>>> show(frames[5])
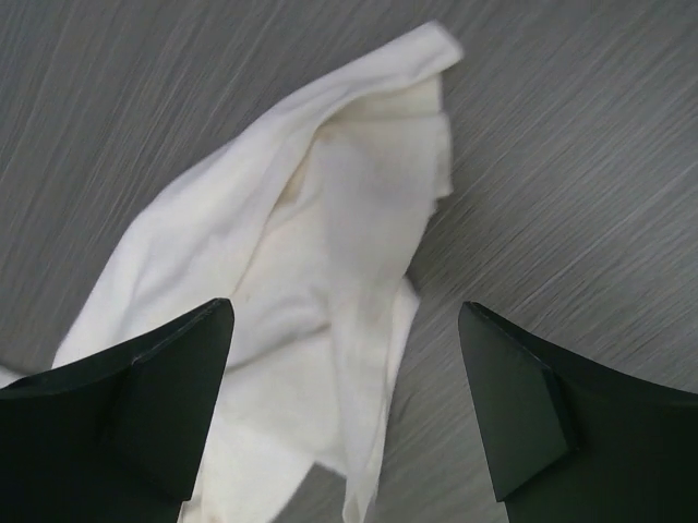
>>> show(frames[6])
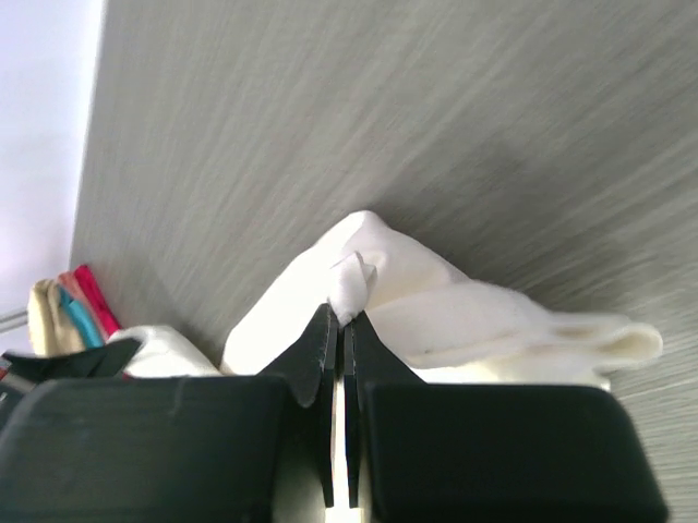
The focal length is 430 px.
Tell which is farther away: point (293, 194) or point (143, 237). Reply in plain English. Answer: Probably point (143, 237).
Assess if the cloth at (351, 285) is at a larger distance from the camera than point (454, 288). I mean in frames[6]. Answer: No
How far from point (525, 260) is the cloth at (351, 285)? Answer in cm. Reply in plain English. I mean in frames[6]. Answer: Straight line: 11.0 centimeters.
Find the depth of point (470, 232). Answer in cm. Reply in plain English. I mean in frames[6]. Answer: Approximately 21.9 centimeters.
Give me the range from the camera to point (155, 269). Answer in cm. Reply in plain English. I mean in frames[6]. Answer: Roughly 51.6 centimeters.
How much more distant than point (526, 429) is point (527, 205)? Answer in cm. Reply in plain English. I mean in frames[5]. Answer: 14.0 centimeters farther.
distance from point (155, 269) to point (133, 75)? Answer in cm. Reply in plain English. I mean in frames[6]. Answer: They're about 22.1 centimeters apart.
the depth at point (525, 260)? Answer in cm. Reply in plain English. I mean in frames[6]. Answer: Close to 20.4 centimeters.
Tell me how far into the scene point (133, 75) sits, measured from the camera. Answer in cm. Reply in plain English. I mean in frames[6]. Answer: Estimated at 40.6 centimeters.
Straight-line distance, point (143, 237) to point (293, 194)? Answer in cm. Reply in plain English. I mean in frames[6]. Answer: approx 29.4 centimeters
